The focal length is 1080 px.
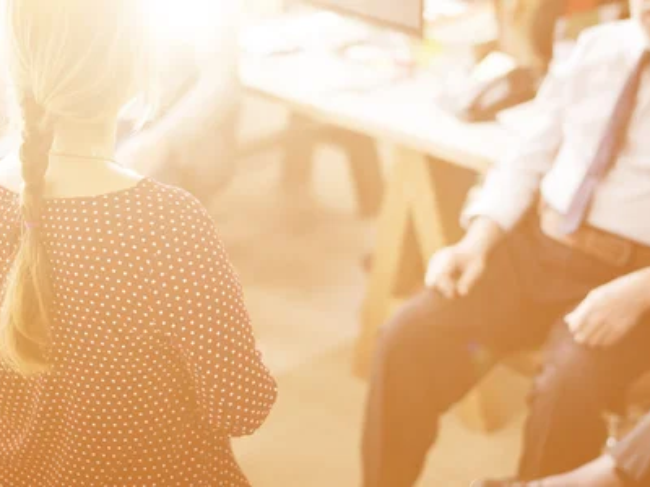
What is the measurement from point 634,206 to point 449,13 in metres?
1.11

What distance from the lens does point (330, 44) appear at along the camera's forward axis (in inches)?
121

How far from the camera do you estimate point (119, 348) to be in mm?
1473

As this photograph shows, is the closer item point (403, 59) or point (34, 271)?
point (34, 271)

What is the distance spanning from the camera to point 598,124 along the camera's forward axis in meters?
2.25

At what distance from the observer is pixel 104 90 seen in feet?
4.77

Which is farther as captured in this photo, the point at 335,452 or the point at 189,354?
the point at 335,452

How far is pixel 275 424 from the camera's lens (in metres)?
2.77

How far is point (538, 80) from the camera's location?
267cm

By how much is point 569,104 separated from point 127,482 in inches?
49.6

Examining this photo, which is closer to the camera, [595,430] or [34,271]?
[34,271]

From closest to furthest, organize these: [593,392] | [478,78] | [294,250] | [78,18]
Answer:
[78,18] → [593,392] → [478,78] → [294,250]

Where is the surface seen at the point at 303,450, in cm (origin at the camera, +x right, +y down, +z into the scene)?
(-5, 51, 267)

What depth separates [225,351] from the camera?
149cm

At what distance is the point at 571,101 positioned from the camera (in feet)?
7.54

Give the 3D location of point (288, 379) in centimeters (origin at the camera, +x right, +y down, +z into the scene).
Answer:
(-10, 37, 296)

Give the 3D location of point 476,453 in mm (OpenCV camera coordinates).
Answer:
(375, 520, 2645)

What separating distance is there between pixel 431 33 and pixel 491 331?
1.14 meters

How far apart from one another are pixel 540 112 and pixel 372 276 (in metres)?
0.73

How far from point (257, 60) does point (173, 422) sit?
160 centimetres

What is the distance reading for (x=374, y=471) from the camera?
2.27m

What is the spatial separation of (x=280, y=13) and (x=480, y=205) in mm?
1433

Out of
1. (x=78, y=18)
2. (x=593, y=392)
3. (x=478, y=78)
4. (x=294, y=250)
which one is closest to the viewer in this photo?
(x=78, y=18)
